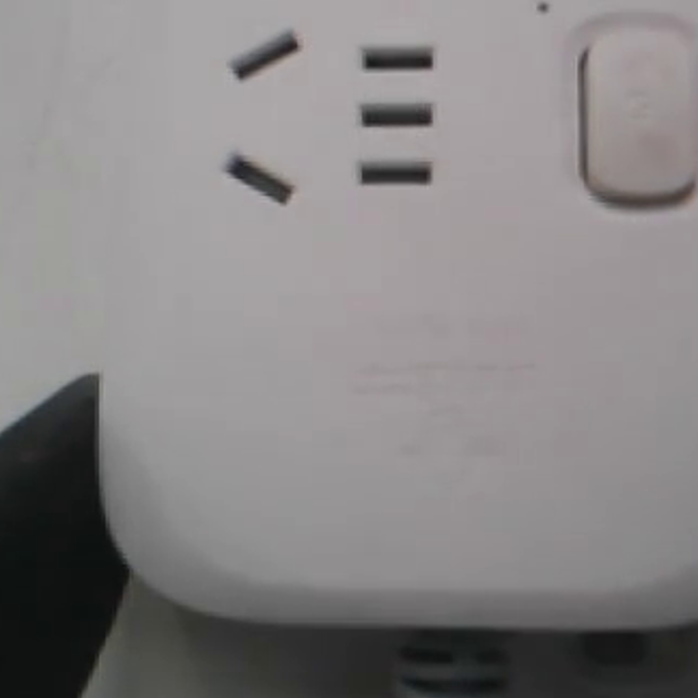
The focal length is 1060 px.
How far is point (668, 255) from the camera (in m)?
0.106
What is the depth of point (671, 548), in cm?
10.0
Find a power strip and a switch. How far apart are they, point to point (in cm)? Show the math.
Power strip: pixel (457, 365), depth ≈ 10.5 cm
Switch: pixel (638, 128), depth ≈ 10.9 cm
Difference across the image ≈ 3.0 cm
Depth difference = 10.9 - 10.5 = 0.4 cm
Distance = sqrt(difference across the image^2 + depth difference^2) = sqrt(3.0^2 + 0.4^2) = 3.0 cm
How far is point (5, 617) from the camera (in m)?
0.095
